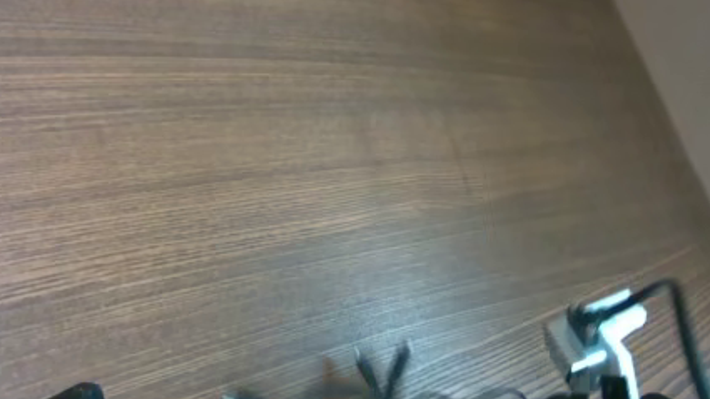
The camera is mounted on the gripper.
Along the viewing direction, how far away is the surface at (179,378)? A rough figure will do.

About 33 cm.

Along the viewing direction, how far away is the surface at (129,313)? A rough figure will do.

About 33 cm.

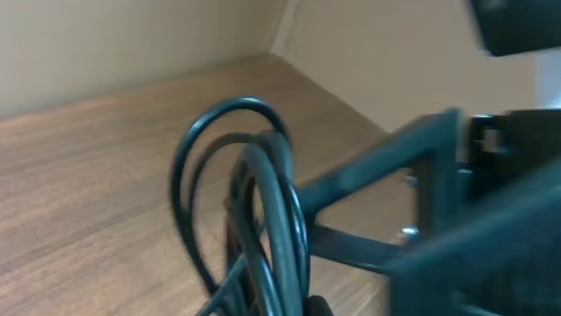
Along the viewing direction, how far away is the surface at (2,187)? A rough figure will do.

About 53 cm.

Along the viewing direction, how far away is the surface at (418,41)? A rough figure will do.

About 82 cm.

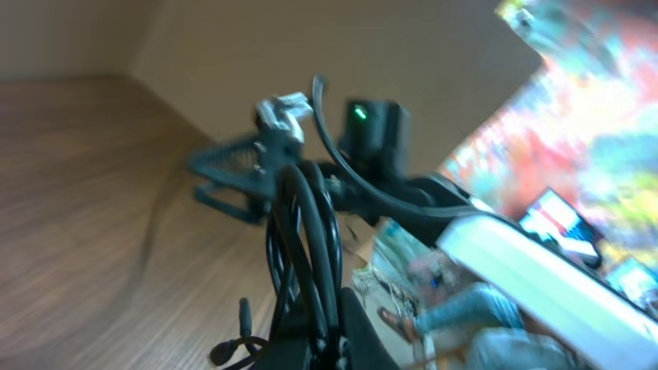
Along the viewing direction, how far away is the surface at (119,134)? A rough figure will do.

About 70 cm.

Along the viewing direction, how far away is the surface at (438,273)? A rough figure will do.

About 261 cm.

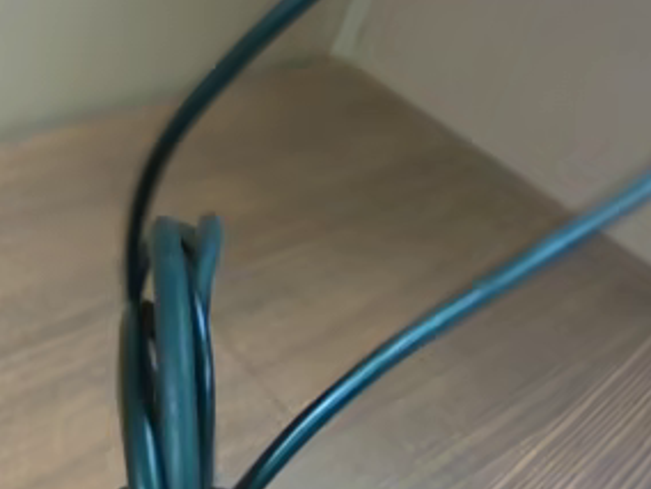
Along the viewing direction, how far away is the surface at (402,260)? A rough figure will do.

About 73 cm.

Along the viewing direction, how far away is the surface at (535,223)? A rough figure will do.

About 86 cm.

